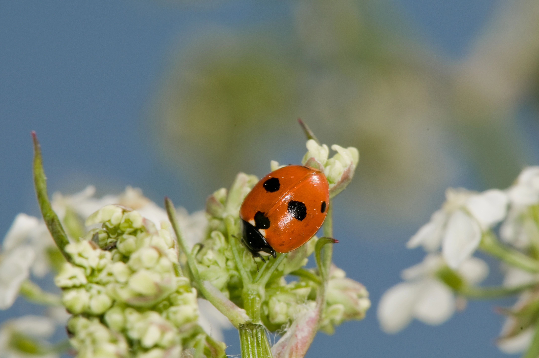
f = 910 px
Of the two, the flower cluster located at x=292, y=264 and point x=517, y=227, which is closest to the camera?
the flower cluster located at x=292, y=264
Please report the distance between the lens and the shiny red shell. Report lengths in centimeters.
around 5.8 centimeters
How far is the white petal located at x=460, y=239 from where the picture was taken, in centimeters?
around 6.9 centimeters
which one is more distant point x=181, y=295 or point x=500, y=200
point x=500, y=200
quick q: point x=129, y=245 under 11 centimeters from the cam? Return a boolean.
true
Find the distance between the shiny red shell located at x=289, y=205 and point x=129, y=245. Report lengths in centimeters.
around 1.4 centimeters
